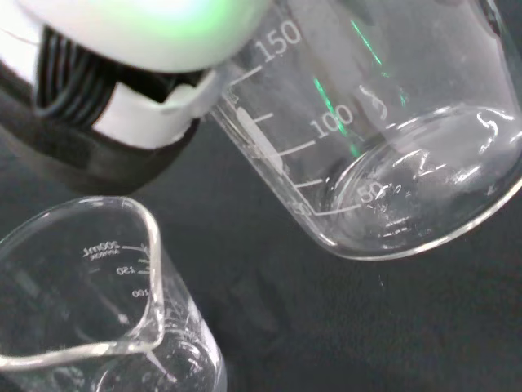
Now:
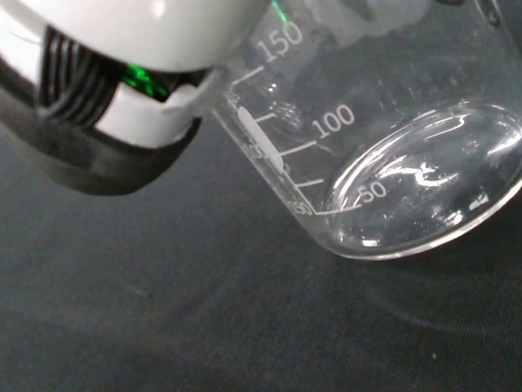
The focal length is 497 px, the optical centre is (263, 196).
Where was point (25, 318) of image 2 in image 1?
[169, 202]
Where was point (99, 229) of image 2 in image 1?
[206, 155]
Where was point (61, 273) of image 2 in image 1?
[186, 179]
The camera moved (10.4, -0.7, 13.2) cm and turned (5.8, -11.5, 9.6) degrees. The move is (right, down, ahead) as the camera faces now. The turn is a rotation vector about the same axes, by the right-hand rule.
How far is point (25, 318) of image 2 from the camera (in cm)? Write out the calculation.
In image 1: (169, 202)
Lens distortion: small
With the camera's turn undone = (169, 202) rotated by (-5.8, 11.5, -9.6) degrees = (276, 259)
Disparity in x = 276 - 25 = 251 px
Pixels from centre = 276 - 263 = 13 px
Depth = (focal length * move right - pixels from centre * move ahead) / disparity = (497 * 10.4 - 13 * 13.2) / 251 = (5168.8 - 171.6) / 251 = 4997.2 / 251 = 19.9 cm
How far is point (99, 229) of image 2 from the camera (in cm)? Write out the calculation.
In image 1: (206, 155)
Lens distortion: small
With the camera's turn undone = (206, 155) rotated by (-5.8, 11.5, -9.6) degrees = (304, 207)
Disparity in x = 304 - 99 = 205 px
Pixels from centre = 304 - 263 = 41 px
Depth = (focal length * move right - pixels from centre * move ahead) / disparity = (497 * 10.4 - 41 * 13.2) / 205 = (5168.8 - 541.2) / 205 = 4627.6 / 205 = 22.6 cm
